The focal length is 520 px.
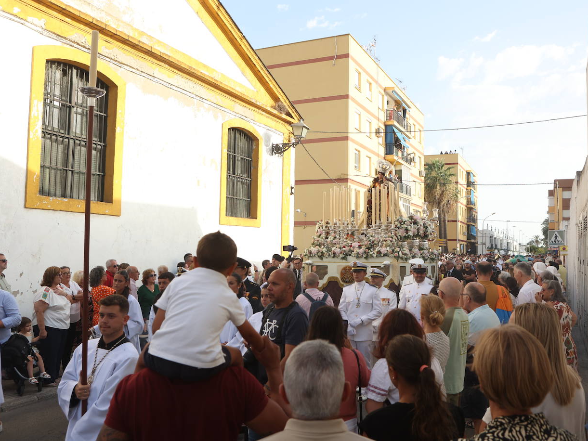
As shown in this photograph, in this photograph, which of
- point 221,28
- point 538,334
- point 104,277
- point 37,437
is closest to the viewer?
point 538,334

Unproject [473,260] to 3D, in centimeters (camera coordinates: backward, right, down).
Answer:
(-3321, 1157, 256)

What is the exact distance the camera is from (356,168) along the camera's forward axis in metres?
33.6

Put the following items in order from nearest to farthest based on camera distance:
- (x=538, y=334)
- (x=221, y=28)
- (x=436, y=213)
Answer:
1. (x=538, y=334)
2. (x=221, y=28)
3. (x=436, y=213)

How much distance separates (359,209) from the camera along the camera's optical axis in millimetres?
34627

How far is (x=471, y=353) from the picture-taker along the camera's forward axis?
4.68 metres

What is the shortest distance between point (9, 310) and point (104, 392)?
158 inches

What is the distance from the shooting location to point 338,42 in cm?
3235

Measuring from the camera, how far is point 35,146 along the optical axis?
1015 cm

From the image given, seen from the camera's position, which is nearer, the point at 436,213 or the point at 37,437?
the point at 37,437

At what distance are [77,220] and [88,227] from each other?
8106mm

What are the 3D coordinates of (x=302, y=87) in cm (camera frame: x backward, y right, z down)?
(-3390, 54, -868)

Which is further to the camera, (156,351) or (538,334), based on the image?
(538,334)

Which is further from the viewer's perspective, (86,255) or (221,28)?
(221,28)

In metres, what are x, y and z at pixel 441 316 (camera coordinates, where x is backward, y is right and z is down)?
(-4.58, 1.31, 0.85)

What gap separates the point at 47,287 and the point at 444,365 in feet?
21.1

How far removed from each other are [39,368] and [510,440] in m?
7.68

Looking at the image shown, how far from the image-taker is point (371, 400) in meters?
3.62

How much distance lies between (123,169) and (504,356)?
11.1 m

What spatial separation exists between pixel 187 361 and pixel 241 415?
441 mm

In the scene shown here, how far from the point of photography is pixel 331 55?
32.6 metres

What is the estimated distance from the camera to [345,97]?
3206cm

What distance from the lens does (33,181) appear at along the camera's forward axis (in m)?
10.1
